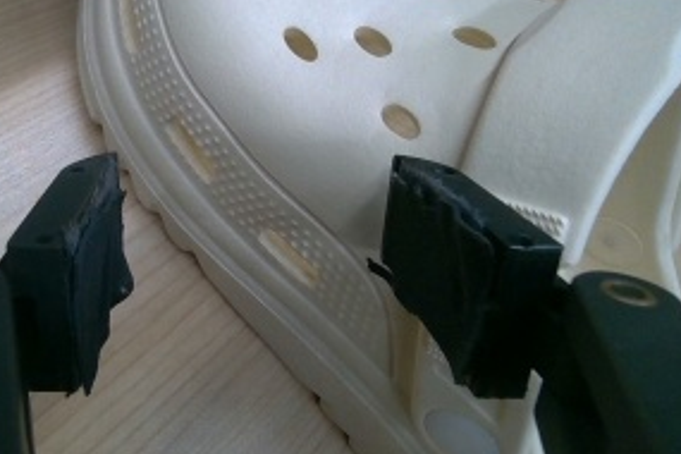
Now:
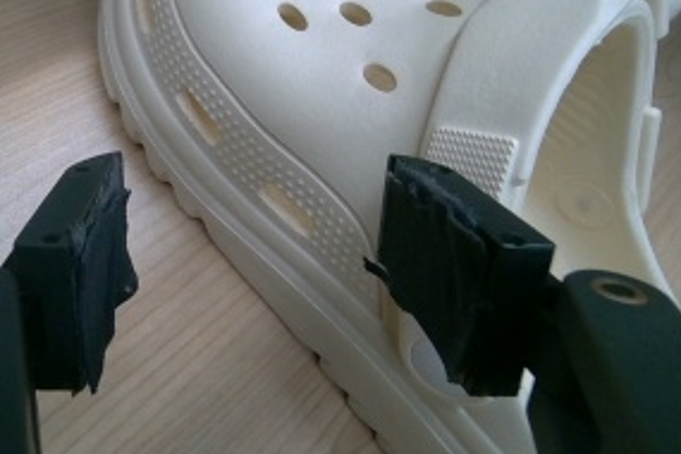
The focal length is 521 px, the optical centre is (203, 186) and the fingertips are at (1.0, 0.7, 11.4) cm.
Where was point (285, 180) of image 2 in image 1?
[289, 228]
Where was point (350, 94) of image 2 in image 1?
[365, 139]
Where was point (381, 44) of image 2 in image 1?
[402, 80]
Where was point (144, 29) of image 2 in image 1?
[129, 48]
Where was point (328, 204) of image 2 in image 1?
[336, 257]
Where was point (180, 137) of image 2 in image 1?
[169, 168]
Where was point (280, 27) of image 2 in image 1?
[286, 56]
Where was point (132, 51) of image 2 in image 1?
[115, 70]
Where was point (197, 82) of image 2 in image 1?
[189, 114]
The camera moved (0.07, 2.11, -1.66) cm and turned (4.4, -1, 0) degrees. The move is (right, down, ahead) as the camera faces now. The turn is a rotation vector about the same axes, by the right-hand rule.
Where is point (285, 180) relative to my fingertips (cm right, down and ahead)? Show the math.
In image 1: (289, 228)
Lens distortion: small
Without the rotation = (289, 228) rotated by (-4.4, 1, 0) degrees = (299, 269)
Shift in y = 269 - 180 = 89 px
Pixels from centre = 269 - 186 = 83 px
Depth = (focal length * move down - pixels from centre * move ahead) / shift = (521 * 2.11 - 83 * (-1.66)) / 89 = (1099.31 - (-137.78)) / 89 = 1237.09 / 89 = 13.9 cm
Right of the camera = (x - centre x) * depth / focal length = (285 - 203) * 13.9 / 521 = 2.2 cm
Down from the camera = (y - centre y) * depth / focal length = (180 - 186) * 13.9 / 521 = -0.2 cm
From the fingertips = (right, down, depth) - fingertips = (2.2, -0.2, 13.9) - (1.0, 0.7, 11.4) = (1.2, -0.9, 2.5) cm
Between the fingers? no
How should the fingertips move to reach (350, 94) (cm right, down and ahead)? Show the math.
In image 1: (365, 139)
Lens distortion: small
Without the rotation = (365, 139) rotated by (-4.4, 1, 0) degrees = (374, 179)
Shift in y = 179 - 94 = 85 px
Pixels from centre = 179 - 186 = -7 px
Depth = (focal length * move down - pixels from centre * move ahead) / shift = (521 * 2.11 - (-7) * (-1.66)) / 85 = (1099.31 - 11.62) / 85 = 1087.69 / 85 = 12.8 cm
Right of the camera = (x - centre x) * depth / focal length = (350 - 203) * 12.8 / 521 = 3.6 cm
Down from the camera = (y - centre y) * depth / focal length = (94 - 186) * 12.8 / 521 = -2.3 cm
From the fingertips = (right, down, depth) - fingertips = (3.6, -2.3, 12.8) - (1.0, 0.7, 11.4) = (2.6, -3.0, 1.4) cm
Between the fingers? no
